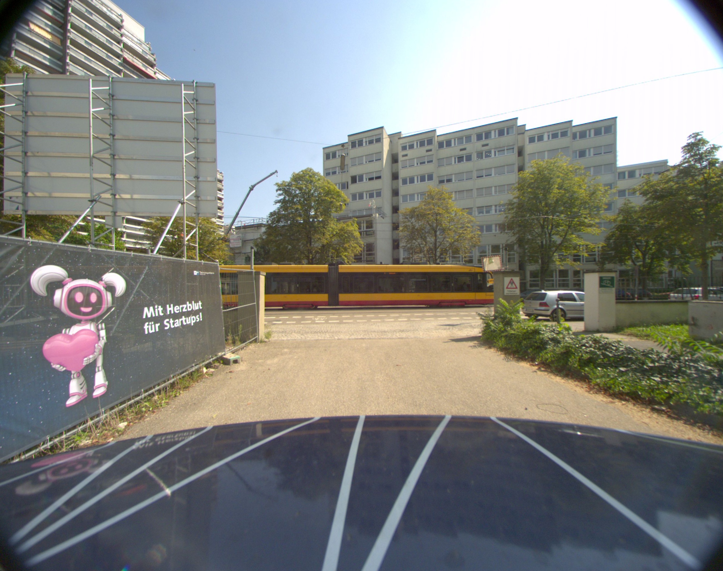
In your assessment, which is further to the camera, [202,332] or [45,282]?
[202,332]

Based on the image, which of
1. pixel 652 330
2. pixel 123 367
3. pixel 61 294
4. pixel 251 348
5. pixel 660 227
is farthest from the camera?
pixel 660 227

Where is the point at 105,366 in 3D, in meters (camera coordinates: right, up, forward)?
(-2.86, -0.87, 2.82)

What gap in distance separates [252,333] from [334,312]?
11.0m

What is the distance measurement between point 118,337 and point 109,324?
21cm

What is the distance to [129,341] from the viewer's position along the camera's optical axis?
310 cm

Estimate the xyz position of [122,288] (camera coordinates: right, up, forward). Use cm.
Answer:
(-291, 0, 306)

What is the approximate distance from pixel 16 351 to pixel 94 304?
71 centimetres

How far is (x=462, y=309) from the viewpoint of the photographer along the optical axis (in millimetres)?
18169

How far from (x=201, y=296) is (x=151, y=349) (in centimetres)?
132

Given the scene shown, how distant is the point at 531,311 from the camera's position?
11920mm

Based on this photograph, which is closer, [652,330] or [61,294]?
[61,294]

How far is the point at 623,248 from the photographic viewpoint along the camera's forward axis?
29.7m

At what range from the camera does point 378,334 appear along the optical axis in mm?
9055

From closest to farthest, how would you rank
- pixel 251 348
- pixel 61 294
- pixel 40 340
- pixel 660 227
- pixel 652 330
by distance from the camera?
pixel 40 340 < pixel 61 294 < pixel 251 348 < pixel 652 330 < pixel 660 227

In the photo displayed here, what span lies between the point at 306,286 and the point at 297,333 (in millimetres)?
11315

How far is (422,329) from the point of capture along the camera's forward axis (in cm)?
1027

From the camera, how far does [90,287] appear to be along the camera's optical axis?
2.71 metres

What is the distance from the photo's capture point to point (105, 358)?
2800mm

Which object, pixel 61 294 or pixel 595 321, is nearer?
pixel 61 294

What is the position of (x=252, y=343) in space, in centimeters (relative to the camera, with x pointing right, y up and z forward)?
(-294, -148, 678)

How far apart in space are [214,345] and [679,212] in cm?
2147

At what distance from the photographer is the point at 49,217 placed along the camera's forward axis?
20.5ft
